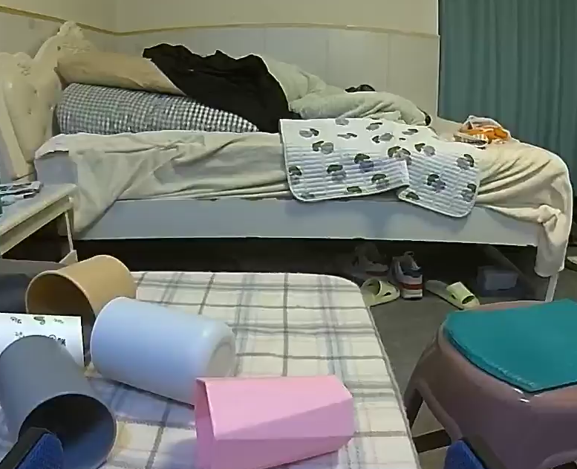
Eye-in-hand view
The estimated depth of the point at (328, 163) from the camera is 1477 mm.
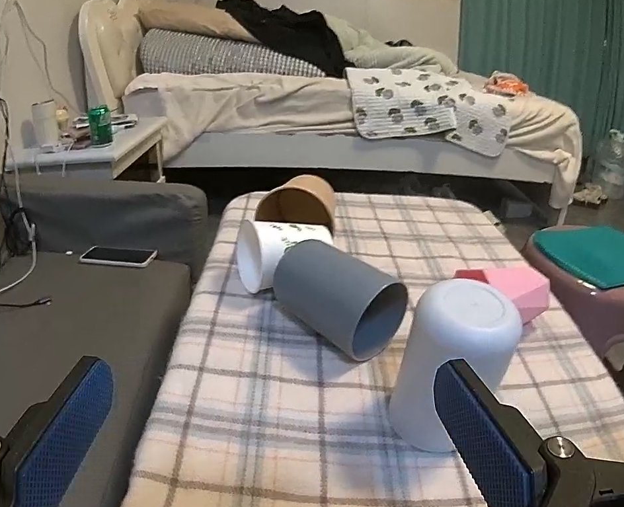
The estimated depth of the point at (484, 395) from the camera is 88 mm.
